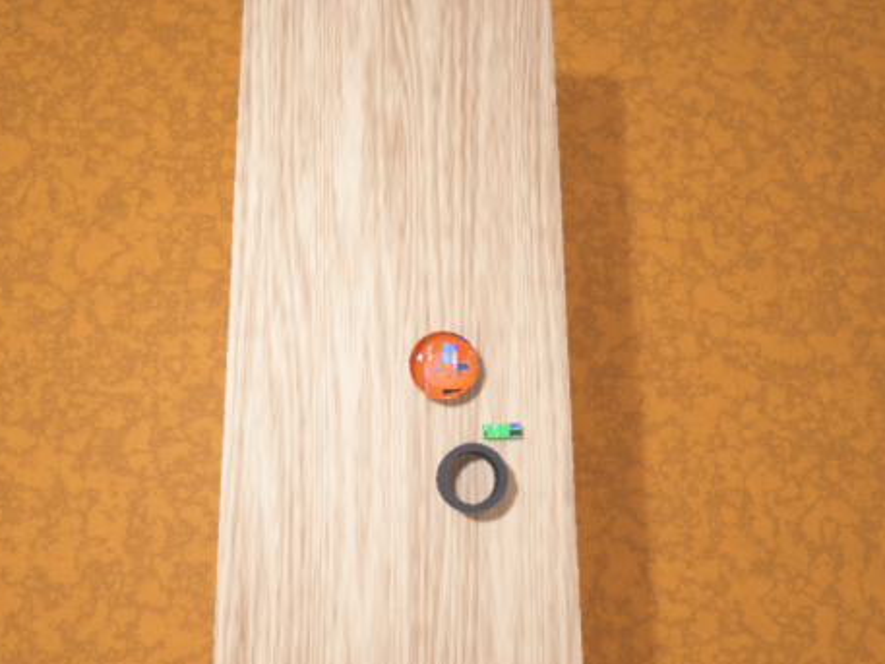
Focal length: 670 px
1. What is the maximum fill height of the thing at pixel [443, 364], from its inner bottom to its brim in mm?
36 mm.
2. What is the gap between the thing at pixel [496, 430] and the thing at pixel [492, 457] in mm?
15 mm.
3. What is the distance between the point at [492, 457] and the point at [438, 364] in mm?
170 mm.
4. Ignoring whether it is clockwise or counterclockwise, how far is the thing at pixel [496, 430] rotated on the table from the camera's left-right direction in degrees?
2 deg.
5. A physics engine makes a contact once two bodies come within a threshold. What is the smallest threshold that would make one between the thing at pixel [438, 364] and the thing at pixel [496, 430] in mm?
56 mm.
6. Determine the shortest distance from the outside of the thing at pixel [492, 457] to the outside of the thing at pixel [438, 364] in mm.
70 mm.
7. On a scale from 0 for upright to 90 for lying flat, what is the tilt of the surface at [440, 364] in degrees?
89 deg.
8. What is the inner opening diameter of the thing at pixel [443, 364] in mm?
101 mm.
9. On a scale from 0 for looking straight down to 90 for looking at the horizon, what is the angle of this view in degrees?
17 deg.
